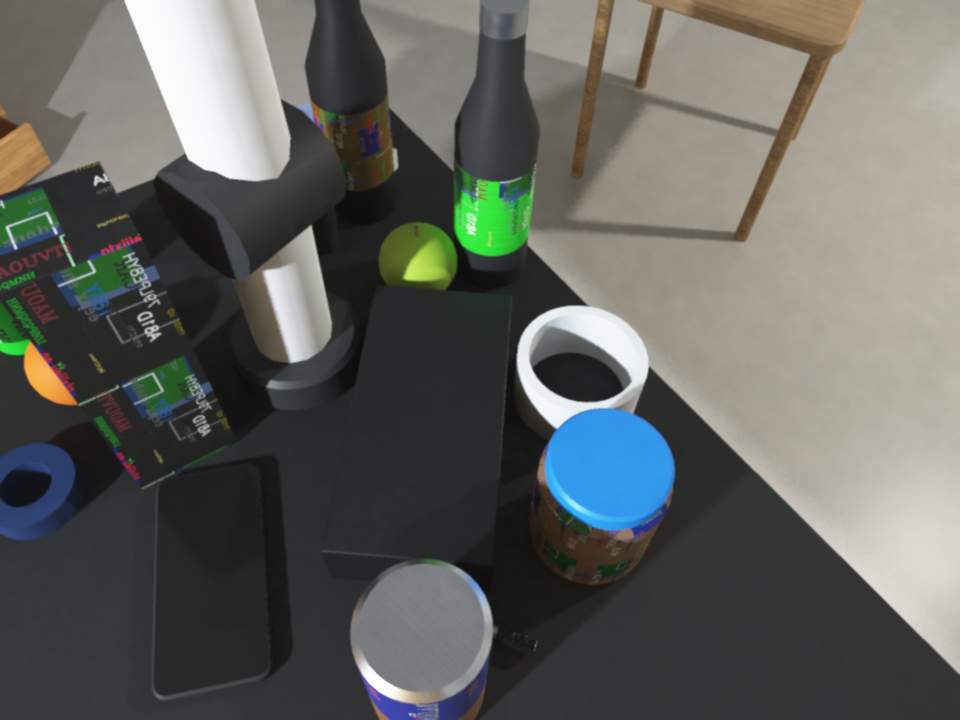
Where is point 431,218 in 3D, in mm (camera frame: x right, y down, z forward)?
(-43, -125, 676)

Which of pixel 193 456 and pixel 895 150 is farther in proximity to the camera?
pixel 895 150

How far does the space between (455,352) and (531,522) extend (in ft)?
0.42

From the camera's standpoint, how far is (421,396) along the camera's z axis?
1.686ft

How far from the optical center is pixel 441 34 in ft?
6.60

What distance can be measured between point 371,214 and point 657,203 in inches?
44.67

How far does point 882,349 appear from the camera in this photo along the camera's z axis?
1454mm

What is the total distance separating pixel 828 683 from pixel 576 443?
214 millimetres

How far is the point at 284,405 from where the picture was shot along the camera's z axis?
0.55 m

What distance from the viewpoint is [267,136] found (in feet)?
1.30

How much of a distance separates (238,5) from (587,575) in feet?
1.19

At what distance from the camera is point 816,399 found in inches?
54.50

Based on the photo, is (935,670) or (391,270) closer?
(935,670)

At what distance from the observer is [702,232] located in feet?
5.31

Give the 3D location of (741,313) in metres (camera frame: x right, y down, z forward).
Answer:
(0.510, -0.091, 1.495)

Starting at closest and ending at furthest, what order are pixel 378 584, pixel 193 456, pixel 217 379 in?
pixel 378 584
pixel 193 456
pixel 217 379

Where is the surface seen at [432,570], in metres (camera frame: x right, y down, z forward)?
(-0.023, 0.101, 0.368)

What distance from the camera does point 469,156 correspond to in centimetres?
52.7

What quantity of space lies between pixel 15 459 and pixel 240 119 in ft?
0.97

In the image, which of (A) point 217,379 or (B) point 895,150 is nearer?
(A) point 217,379

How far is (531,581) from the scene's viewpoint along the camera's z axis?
49.1 centimetres

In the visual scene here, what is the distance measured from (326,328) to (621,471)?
235mm

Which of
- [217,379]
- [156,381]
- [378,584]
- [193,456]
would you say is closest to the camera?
[378,584]
